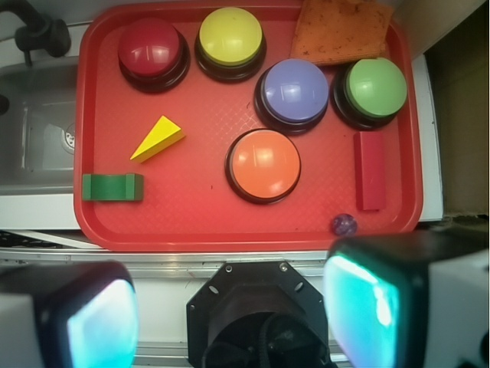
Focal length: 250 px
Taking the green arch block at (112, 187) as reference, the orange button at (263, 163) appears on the right side in the photo.
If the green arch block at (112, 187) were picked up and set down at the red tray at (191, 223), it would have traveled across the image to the right.
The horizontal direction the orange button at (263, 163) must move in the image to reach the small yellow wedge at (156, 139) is left.
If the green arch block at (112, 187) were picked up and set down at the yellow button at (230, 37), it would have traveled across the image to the right.
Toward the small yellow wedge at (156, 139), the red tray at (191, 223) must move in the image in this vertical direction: up.
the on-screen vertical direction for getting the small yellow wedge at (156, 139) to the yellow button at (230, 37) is up
